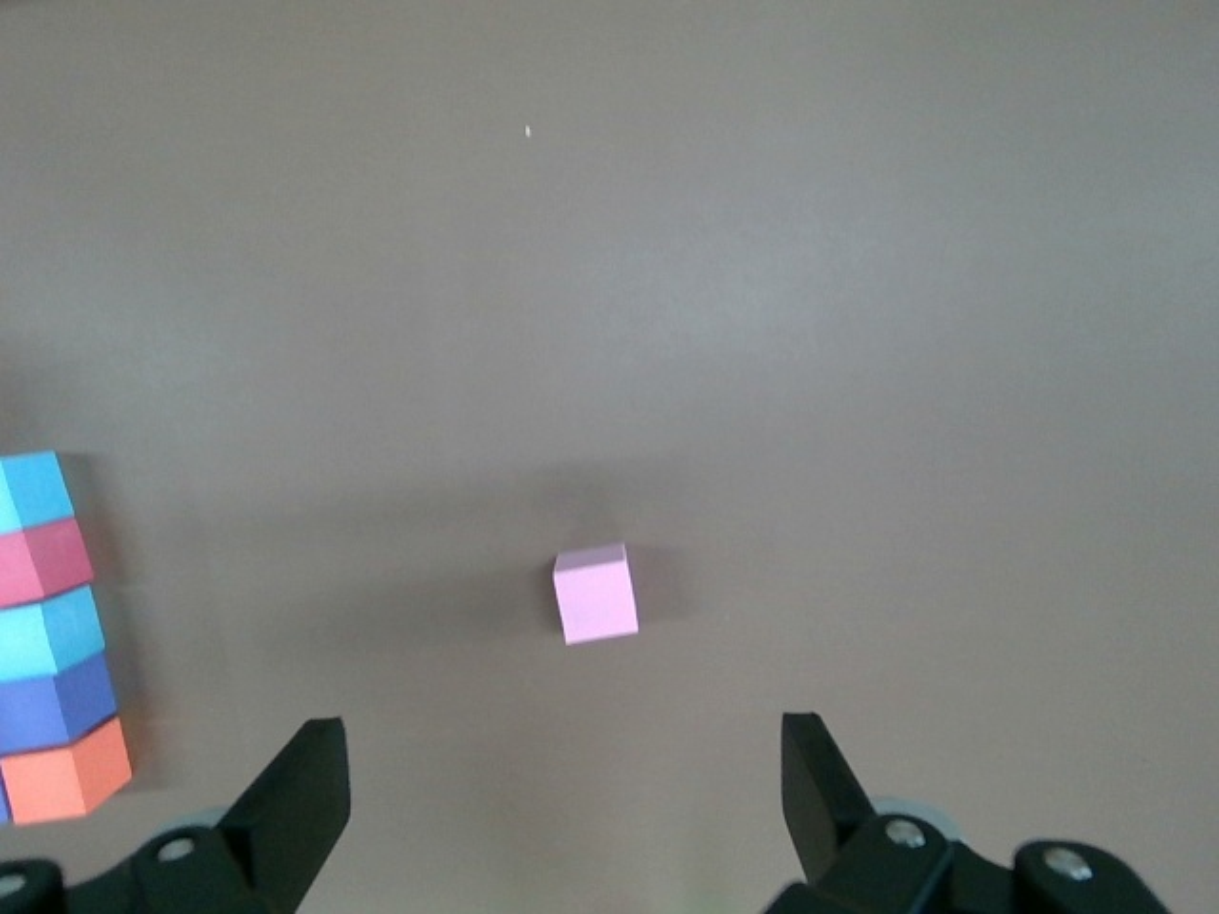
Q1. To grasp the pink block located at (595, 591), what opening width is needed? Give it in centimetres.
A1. 5.8 centimetres

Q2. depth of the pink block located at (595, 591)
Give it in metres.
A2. 0.593 metres

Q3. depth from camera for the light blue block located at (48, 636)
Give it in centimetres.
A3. 60.6 centimetres

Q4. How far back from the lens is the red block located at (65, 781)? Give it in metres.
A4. 0.613 metres

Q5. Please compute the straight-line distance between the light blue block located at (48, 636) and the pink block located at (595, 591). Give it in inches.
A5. 18.0 inches

